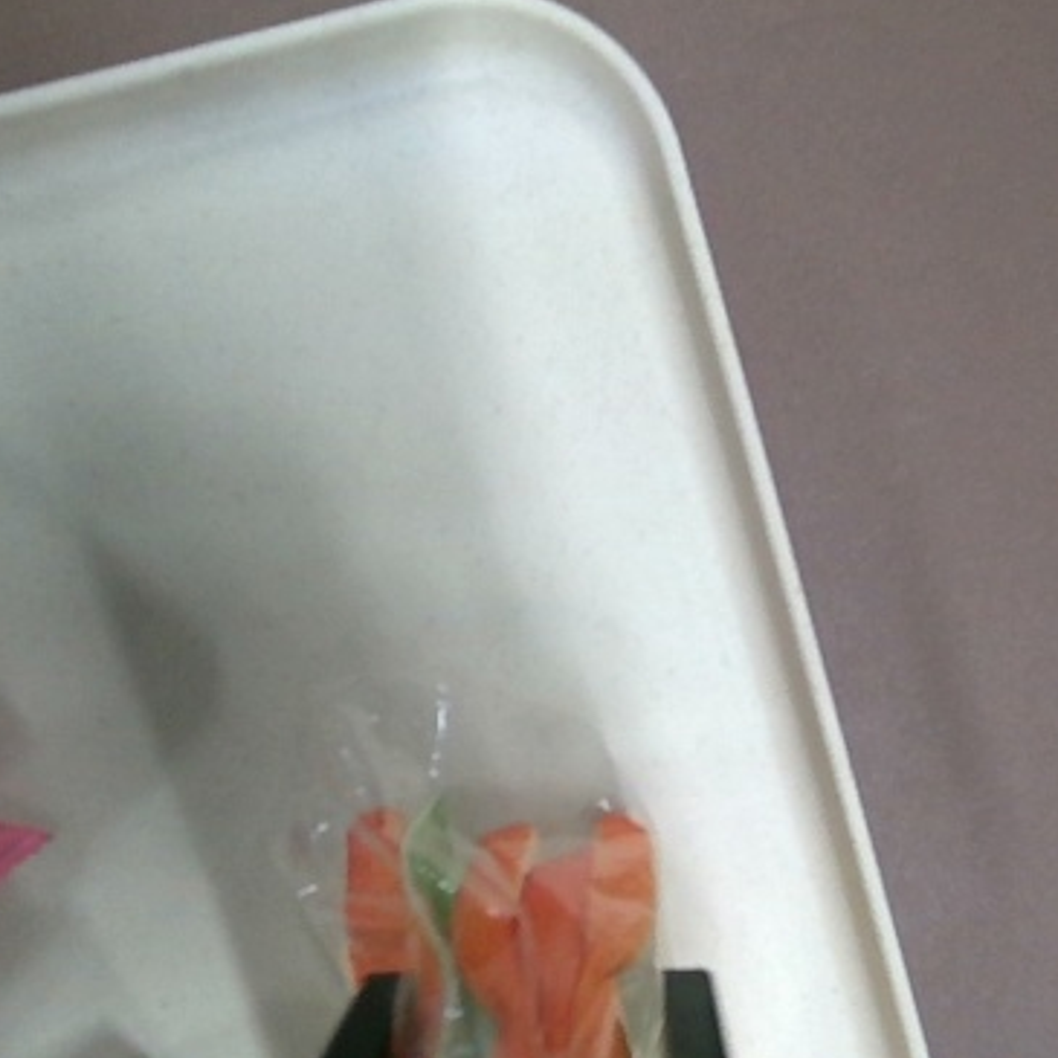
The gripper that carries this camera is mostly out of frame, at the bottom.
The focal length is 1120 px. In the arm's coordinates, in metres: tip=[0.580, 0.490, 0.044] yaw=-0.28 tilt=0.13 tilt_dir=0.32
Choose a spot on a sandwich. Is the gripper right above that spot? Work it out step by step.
Sandwich: at (500, 1056)
Where the gripper would land: (545, 1020)
Offset right in the image ≈ -0.007 m
Offset up in the image ≈ 0.001 m
Image right, in the arm's axes = (cos(yaw), sin(yaw)) = (cos(-0.28), sin(-0.28)) = (0.961, -0.276)
Image up, in the arm's axes = (-sin(yaw), cos(yaw)) = (0.276, 0.961)
Move = offset right × image right + offset up × image up = -0.007 × (0.961, -0.276) + 0.001 × (0.276, 0.961) = (-0.006, 0.003) m
Target = tip + move = (0.580, 0.490) + (-0.006, 0.003) = (0.574, 0.493) m
Distance to move = √((-0.006)² + 0.003²) = 0.007 m
Lined up (within 0.02 m)? 0.007 < 0.02, so yes
